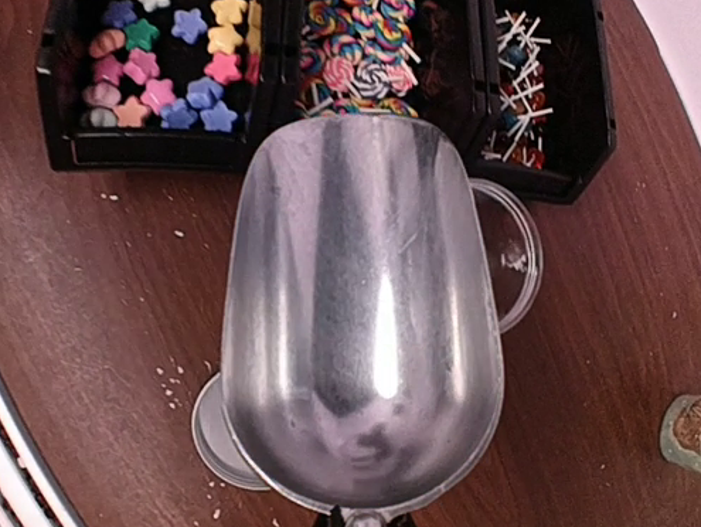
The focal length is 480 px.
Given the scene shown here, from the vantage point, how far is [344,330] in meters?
0.09

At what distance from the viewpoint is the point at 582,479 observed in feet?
1.21

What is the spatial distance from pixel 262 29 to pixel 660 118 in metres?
0.44

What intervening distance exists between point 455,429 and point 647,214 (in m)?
0.43

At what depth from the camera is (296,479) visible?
8.1 centimetres

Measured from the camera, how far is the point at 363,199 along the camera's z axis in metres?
0.10

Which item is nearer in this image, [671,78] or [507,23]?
[507,23]

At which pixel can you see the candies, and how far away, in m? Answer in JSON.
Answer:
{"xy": [353, 44], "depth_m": 0.301}

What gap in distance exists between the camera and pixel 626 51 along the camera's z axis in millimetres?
429

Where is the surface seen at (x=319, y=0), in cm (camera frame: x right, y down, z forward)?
(-2.2, -17.8, 29.3)

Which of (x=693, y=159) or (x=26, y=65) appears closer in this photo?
(x=26, y=65)

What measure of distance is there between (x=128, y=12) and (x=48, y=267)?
17.0cm

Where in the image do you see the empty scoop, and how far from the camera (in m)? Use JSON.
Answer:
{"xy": [364, 333], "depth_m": 0.092}

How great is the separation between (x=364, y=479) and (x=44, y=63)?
225 millimetres

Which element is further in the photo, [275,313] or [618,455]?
[618,455]

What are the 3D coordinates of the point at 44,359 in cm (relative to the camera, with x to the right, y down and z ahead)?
(-19.8, 6.1, 26.4)

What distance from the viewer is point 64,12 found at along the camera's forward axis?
187 millimetres

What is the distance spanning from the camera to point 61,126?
0.693 ft

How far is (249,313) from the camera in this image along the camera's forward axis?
0.10m
